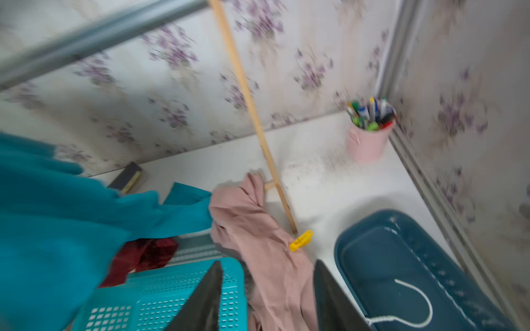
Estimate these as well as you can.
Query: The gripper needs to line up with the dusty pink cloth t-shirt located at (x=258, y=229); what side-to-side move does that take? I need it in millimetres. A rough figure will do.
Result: left 20 mm
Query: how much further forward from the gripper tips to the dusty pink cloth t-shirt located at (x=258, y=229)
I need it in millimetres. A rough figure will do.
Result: 236 mm
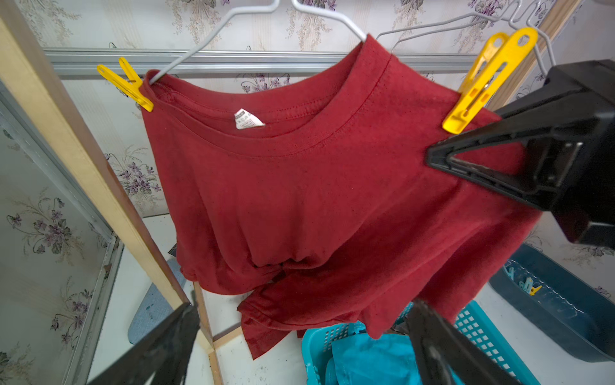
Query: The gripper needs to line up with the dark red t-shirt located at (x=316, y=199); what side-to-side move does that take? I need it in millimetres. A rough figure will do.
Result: right 13 mm
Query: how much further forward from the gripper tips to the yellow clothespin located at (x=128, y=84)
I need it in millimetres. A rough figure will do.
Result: 125 mm
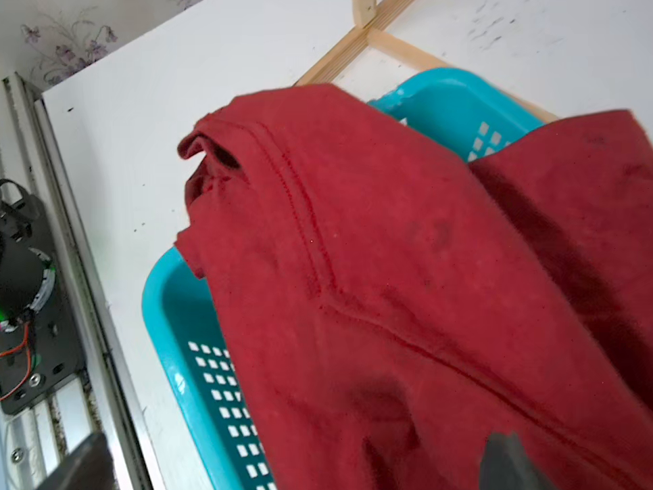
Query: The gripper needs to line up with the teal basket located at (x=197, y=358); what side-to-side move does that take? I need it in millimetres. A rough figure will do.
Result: left 56 mm
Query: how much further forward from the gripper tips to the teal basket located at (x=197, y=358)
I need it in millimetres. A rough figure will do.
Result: 139 mm
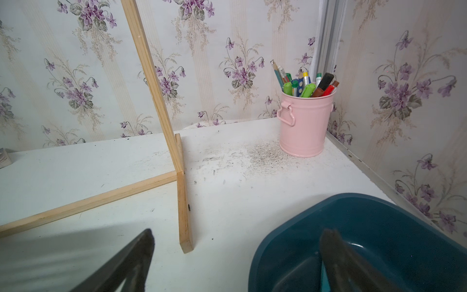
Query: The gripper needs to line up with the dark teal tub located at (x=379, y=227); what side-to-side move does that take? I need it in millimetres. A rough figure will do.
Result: right 150 mm
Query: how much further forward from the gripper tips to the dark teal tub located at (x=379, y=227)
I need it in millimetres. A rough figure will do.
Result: 57 mm
